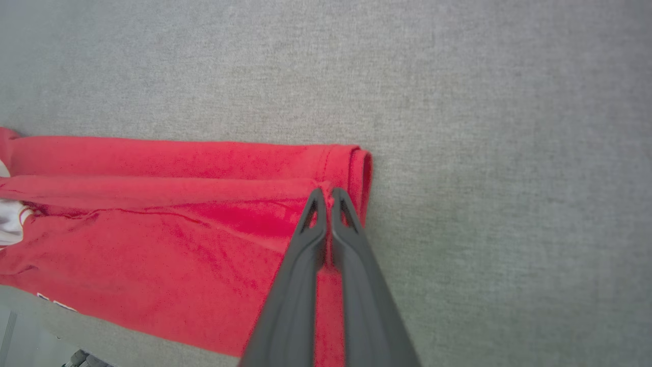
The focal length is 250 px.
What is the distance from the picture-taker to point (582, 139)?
12.2 centimetres

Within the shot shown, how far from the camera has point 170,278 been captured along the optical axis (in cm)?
16.0

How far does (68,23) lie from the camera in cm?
28.4

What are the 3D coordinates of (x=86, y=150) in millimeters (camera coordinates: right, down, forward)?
(-198, -26, 200)

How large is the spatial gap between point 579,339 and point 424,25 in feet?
0.617

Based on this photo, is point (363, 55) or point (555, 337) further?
point (363, 55)

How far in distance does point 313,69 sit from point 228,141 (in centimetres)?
7.5

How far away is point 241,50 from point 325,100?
0.084 metres

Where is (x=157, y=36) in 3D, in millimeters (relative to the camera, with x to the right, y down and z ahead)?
(-153, -131, 220)

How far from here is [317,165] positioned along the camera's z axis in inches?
5.40

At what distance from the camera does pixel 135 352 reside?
177 mm

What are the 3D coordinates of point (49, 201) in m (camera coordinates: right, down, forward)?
(-0.225, 0.017, 0.192)

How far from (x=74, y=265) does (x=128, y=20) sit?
0.770ft

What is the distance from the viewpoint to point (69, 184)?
0.600 ft

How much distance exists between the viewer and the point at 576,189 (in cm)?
12.0

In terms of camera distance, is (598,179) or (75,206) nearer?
(598,179)

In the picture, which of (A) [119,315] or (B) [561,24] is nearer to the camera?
(B) [561,24]

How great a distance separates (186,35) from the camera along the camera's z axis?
0.686 feet

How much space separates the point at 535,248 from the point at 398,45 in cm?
13.7

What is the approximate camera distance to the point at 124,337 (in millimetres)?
182

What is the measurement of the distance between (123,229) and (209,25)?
17.4cm
